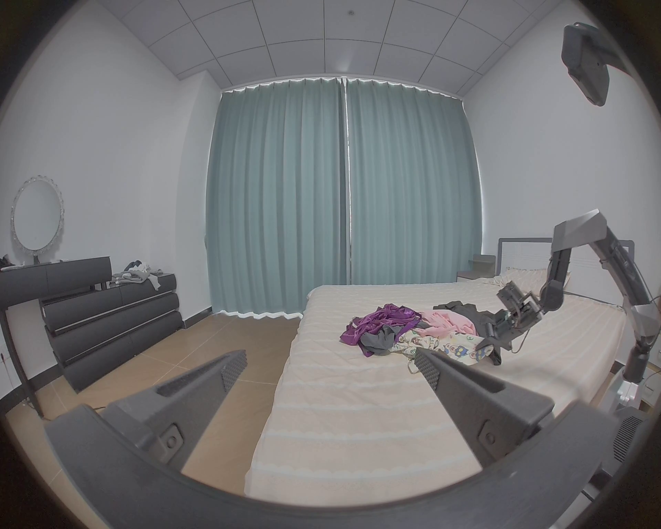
Q1. If I'm looking through this camera, how far away is the surface at (435, 175) in meters? Format: JSON
A1. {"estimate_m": 1.73}

Q2. Can you tell how far the surface at (265, 292) is from the camera in meters? Format: JSON
A2. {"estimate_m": 1.91}

Q3. How far is the surface at (319, 253) located from the surface at (435, 175) in meters? Format: JSON
A3. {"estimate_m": 1.60}

